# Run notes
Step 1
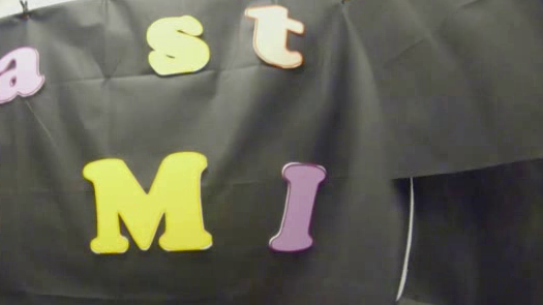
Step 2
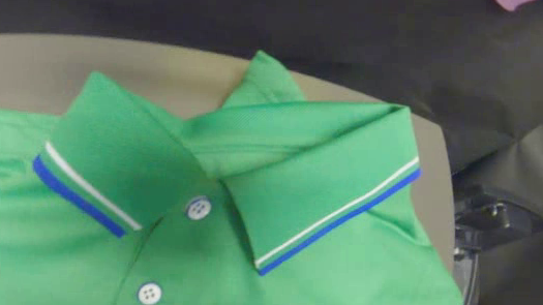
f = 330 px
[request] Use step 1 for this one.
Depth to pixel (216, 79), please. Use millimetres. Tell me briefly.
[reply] Depth: 890 millimetres.
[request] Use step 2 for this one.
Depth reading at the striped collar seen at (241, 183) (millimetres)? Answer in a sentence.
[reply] I'd estimate 124 millimetres.
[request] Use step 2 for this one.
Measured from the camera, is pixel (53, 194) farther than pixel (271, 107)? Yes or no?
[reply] No
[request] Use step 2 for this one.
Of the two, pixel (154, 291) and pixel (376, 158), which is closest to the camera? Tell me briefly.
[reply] Closer: pixel (154, 291)
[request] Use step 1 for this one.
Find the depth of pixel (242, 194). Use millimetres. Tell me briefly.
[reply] 897 millimetres, roughly.
